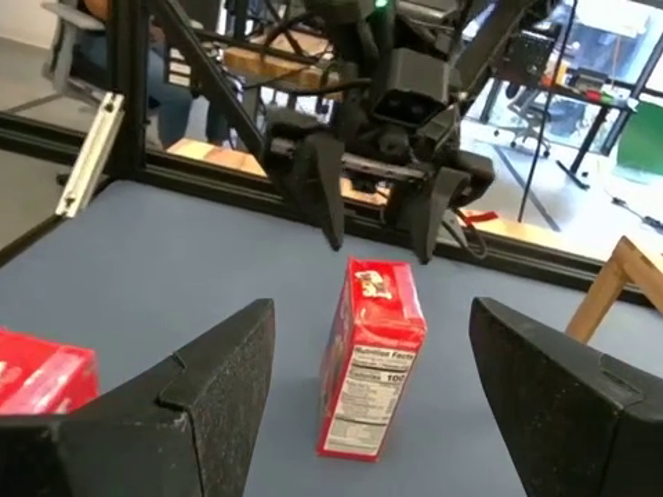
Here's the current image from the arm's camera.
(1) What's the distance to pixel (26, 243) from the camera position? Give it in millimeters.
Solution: Roughly 425mm.
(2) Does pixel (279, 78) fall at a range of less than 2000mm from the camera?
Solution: Yes.
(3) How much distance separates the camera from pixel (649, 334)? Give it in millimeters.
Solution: Roughly 536mm.
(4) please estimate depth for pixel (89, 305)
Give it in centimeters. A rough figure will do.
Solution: Roughly 38cm.
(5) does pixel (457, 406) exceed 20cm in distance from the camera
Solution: Yes.
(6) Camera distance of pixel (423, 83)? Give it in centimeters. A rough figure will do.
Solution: Roughly 30cm.
